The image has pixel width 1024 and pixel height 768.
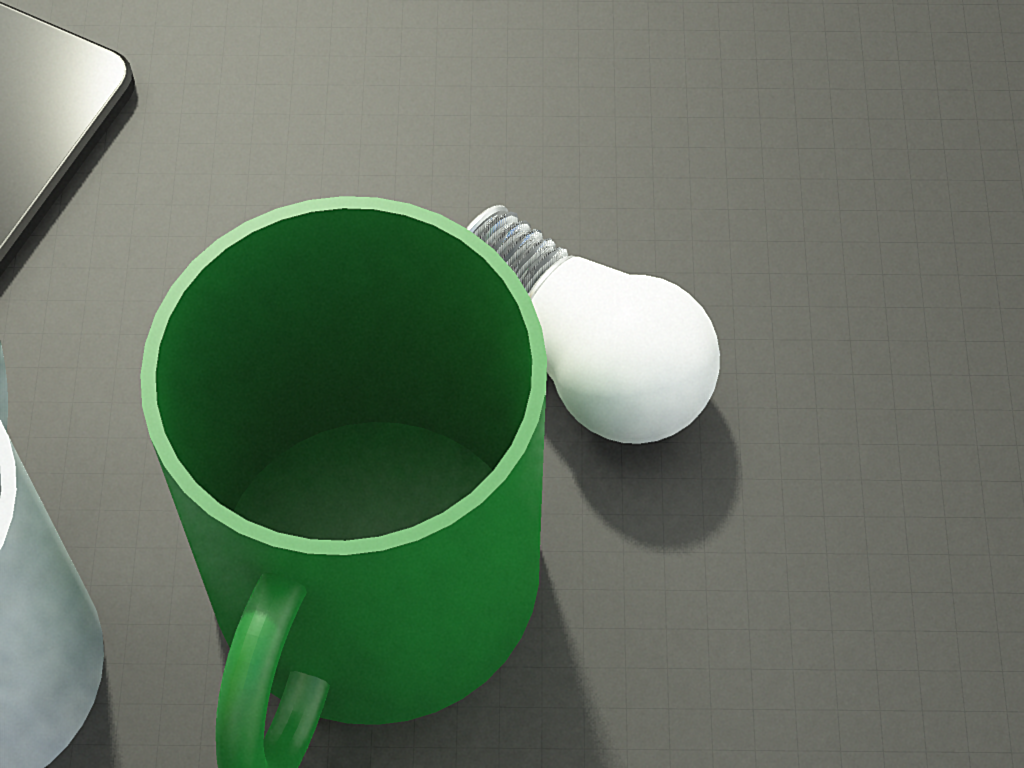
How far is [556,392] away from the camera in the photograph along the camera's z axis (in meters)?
0.52

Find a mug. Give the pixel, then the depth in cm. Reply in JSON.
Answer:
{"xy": [346, 436], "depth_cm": 51.2}

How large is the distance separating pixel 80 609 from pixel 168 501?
0.172ft

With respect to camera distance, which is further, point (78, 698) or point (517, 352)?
point (78, 698)

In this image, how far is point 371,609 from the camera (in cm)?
41.3

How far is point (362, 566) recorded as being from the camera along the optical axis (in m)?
0.39

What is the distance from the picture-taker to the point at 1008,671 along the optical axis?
487mm

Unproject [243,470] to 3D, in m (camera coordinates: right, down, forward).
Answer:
(-0.067, 0.022, 0.497)

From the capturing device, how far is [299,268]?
1.447 feet

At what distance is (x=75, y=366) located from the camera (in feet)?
1.73

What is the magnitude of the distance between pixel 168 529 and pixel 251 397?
0.05 m

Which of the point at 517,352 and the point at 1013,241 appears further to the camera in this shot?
the point at 1013,241

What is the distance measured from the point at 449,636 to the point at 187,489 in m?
0.08

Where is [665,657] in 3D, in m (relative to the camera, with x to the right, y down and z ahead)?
(0.038, 0.068, 0.489)

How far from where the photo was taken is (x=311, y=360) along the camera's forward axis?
478mm

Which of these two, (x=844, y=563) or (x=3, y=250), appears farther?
(x=3, y=250)

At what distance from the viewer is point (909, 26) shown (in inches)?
22.78

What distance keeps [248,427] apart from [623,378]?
0.303ft
